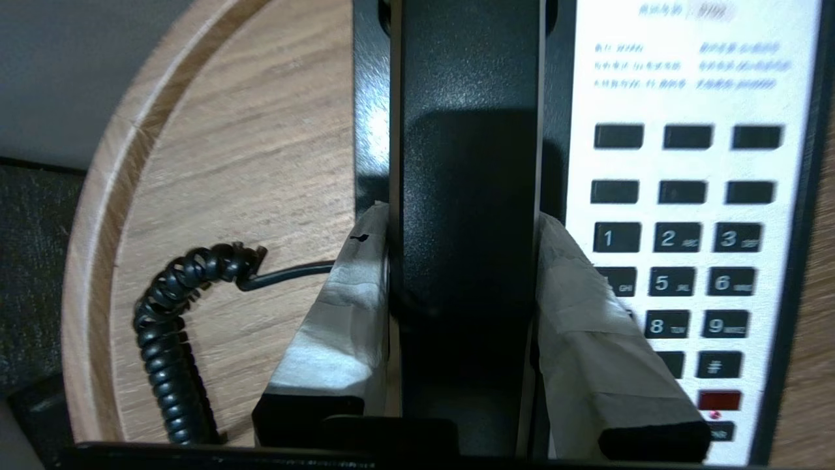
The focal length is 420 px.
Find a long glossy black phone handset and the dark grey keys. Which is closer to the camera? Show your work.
Long glossy black phone handset: at (467, 162), depth ~ 11.1 cm
Dark grey keys: at (678, 237), depth ~ 13.8 cm
Depths: 11.1 < 13.8
Closer to the camera: long glossy black phone handset
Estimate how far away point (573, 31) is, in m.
0.127
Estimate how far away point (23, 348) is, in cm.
43.6
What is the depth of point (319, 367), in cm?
8.0
